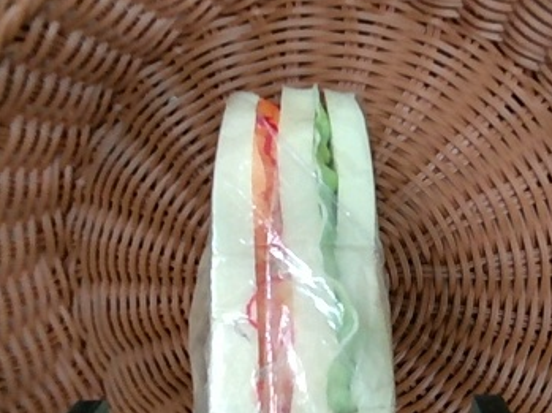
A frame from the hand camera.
Q: Taking the point at <253, 298> as the closer one, how much farther is the point at <525, 364>? A rough figure will do.
A: 6cm
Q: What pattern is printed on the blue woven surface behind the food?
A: The woven surface is brown, not blue, and has no printed pattern.
Q: i need the depth for the point at <432, 98>
A rough figure will do.
A: 22cm
Q: Find the distance between the sandwich at <288, 317> and the camera. A rough figure will do.
A: 17cm
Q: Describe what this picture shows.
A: A wrapped sandwich with layers of white bread and red and green fillings lies in a brown woven basket.
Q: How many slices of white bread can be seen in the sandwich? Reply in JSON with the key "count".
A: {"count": 3}
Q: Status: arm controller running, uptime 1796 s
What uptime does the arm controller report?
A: The arm controller reports an uptime of 1796 s.
Q: closer to camera: the point at <102, 162> or the point at <226, 140>?
A: the point at <226, 140>
